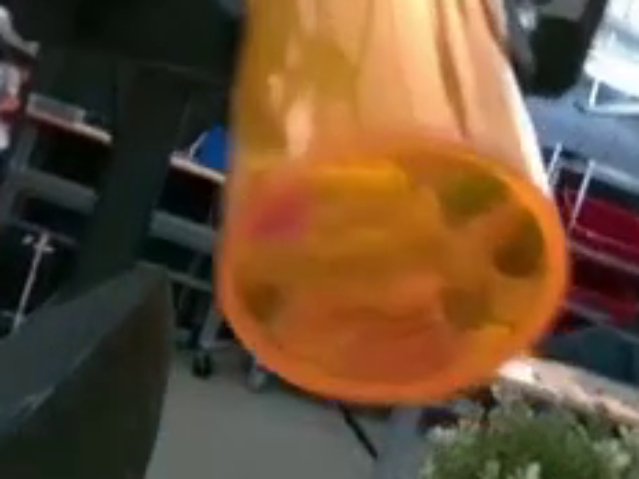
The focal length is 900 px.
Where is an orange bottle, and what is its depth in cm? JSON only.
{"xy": [389, 260], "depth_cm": 10.2}
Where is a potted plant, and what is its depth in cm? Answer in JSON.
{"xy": [538, 472], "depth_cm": 52.0}
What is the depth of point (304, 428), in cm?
407.9
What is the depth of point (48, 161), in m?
3.74
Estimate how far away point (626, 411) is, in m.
2.80
